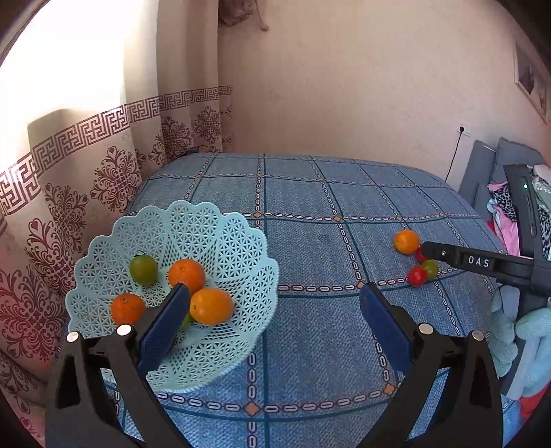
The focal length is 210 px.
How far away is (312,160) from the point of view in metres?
0.53

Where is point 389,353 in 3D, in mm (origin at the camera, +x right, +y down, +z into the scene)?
(50, 55, 70)

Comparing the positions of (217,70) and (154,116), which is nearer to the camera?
(154,116)

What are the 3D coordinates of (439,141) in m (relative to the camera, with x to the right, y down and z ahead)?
(1.103, -0.562, 1.001)

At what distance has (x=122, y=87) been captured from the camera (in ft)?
0.83

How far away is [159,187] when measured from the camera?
0.37 m

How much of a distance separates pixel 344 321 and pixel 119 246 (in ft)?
0.89

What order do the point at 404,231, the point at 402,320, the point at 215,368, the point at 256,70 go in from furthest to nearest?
the point at 256,70
the point at 404,231
the point at 215,368
the point at 402,320

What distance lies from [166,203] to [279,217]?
0.633 feet

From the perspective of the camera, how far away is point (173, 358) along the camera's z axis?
0.15 meters

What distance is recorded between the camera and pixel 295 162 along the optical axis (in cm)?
50.6

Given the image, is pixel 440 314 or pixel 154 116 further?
pixel 154 116

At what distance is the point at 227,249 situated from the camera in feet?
0.78

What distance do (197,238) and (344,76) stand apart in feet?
3.68

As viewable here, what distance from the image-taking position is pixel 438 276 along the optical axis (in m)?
0.24

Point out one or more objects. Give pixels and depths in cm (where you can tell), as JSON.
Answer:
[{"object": "light blue glove", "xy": [536, 324]}, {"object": "pale blue lattice basket", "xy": [241, 242], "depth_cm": 23.1}, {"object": "patterned curtain", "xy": [86, 165]}, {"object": "green tomato", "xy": [430, 268], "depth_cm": 22.6}]

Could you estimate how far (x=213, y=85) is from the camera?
61.9 centimetres

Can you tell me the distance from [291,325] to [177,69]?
64.3cm
